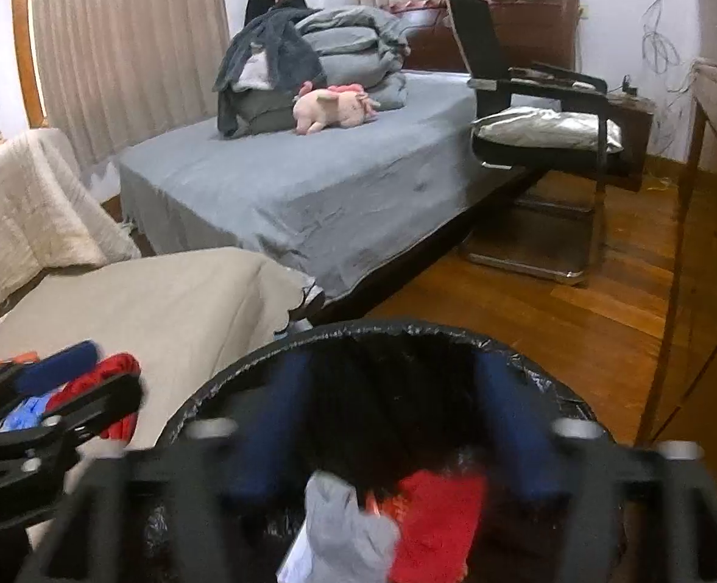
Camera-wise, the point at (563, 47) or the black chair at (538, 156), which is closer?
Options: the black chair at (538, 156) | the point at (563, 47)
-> the black chair at (538, 156)
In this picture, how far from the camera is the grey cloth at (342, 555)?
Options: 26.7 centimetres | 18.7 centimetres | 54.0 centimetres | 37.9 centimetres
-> 26.7 centimetres
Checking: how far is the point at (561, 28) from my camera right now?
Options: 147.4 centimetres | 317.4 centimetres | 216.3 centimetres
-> 147.4 centimetres
